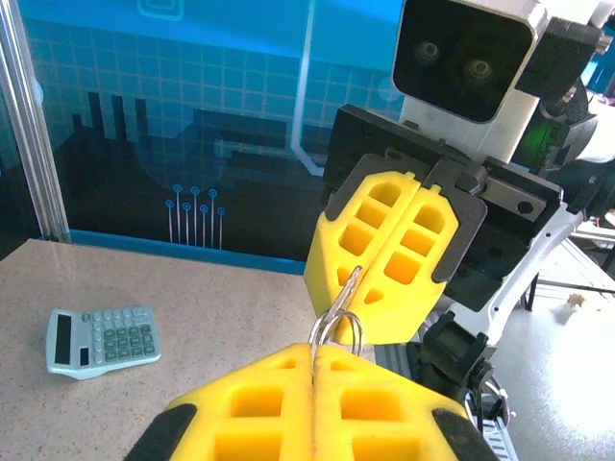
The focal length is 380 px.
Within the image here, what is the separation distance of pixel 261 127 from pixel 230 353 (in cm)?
40.0

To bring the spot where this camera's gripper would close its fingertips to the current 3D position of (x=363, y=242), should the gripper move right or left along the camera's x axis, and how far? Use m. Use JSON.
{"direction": "right", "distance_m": 0.019}

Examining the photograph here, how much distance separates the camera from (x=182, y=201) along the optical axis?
778 millimetres

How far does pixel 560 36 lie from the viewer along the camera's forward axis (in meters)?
0.108

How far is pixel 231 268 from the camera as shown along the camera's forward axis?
2.520ft

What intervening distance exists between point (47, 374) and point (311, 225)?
1.665 feet

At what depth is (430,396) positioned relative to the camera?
0.067 metres

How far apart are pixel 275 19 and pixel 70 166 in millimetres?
500

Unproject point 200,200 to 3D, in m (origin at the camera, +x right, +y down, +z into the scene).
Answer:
(-0.221, -0.061, 0.774)

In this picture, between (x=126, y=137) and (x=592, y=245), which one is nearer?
(x=126, y=137)

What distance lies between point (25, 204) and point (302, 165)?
21.86 inches

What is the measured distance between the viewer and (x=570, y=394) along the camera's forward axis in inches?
23.73

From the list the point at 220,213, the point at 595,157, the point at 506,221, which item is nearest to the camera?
the point at 506,221

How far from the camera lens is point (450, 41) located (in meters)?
0.121

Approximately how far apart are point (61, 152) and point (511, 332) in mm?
946

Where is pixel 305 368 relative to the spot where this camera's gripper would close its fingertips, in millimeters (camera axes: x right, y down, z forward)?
(-2, -6, -16)

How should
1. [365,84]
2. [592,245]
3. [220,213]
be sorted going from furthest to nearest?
[592,245] → [220,213] → [365,84]

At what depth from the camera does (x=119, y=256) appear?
0.751 meters

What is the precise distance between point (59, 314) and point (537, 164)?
0.630 m

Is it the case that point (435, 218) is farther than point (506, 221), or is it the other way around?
point (506, 221)

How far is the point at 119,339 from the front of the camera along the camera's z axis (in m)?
0.553

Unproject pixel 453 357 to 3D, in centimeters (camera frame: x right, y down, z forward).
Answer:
(18.5, 16.3, 47.4)

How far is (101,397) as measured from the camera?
49.4 cm

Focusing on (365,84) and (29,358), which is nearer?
(29,358)

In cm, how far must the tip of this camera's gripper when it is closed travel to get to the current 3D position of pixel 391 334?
4.7

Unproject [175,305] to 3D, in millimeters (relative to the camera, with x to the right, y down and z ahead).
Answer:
(-232, 134, 657)

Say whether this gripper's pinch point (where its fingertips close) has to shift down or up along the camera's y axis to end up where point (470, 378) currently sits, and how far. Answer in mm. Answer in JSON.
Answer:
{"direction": "down", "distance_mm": 155}
